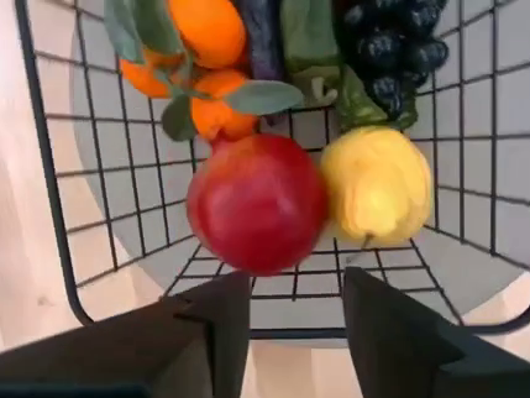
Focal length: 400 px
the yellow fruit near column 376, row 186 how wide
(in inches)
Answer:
2.0in
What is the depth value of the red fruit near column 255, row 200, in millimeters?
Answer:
198mm
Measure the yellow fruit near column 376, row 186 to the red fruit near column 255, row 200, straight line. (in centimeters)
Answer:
6.0cm
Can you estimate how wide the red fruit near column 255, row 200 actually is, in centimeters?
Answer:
7.2cm
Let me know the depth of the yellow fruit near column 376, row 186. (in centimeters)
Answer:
19.6cm
